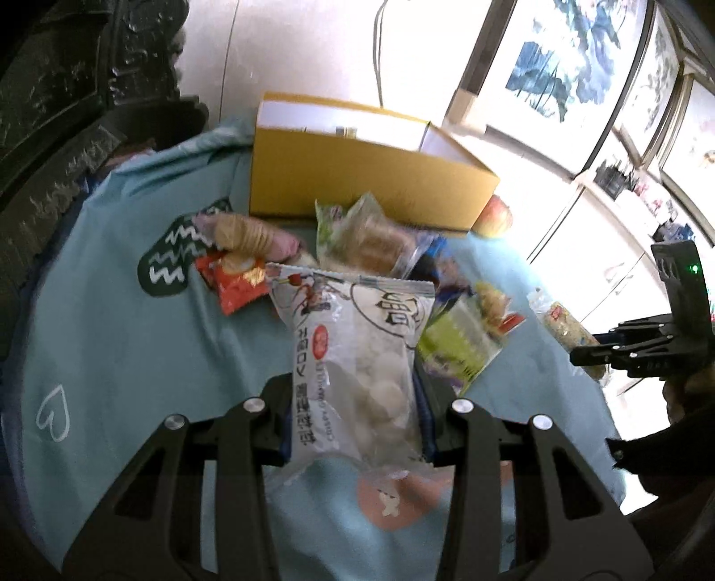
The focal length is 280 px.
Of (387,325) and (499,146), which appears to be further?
(499,146)

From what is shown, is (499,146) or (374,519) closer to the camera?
(374,519)

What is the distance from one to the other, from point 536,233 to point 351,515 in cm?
120.6

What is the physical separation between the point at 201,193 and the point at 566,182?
1148mm

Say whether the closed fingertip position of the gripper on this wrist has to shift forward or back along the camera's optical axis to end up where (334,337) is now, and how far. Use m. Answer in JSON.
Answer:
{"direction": "back", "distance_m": 0.036}

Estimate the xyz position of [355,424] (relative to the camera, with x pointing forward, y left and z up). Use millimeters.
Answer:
(78, 1, -44)

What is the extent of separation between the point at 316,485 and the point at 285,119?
492 mm

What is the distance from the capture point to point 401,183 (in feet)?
0.995

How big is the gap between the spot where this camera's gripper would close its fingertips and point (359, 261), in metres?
0.139

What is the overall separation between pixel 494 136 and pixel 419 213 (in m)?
0.421

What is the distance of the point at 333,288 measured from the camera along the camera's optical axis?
110mm

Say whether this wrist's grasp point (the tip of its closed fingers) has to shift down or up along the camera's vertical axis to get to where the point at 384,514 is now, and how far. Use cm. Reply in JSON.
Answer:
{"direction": "down", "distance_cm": 12.5}

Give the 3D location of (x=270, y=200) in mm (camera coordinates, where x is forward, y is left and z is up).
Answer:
(281, 95, 92)

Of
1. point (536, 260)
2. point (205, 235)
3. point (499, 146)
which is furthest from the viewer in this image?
point (536, 260)

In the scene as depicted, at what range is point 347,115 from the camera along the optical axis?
0.416 m

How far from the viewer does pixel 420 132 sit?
18.52 inches

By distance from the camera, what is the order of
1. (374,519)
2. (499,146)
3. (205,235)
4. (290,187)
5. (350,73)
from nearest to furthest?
(374,519) < (205,235) < (290,187) < (350,73) < (499,146)

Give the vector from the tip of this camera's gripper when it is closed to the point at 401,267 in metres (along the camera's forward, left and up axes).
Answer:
(0.129, -0.043, 0.050)

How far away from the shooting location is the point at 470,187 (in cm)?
32.9

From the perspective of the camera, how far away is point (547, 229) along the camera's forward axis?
985 millimetres

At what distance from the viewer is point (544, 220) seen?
36.59 inches

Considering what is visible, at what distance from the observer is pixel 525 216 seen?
34.56 inches

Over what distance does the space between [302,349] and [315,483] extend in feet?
0.406

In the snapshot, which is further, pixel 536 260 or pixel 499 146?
pixel 536 260

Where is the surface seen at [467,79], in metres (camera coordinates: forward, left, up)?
(0.428, -0.235, 0.434)

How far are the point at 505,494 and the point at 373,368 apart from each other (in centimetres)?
21.3

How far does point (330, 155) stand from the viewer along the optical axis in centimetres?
25.7
